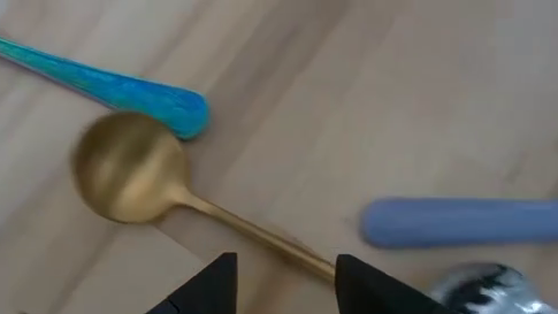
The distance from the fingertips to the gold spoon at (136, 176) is 6 cm.
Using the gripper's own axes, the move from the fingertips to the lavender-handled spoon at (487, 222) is 7 cm right, 1 cm up and 3 cm forward.
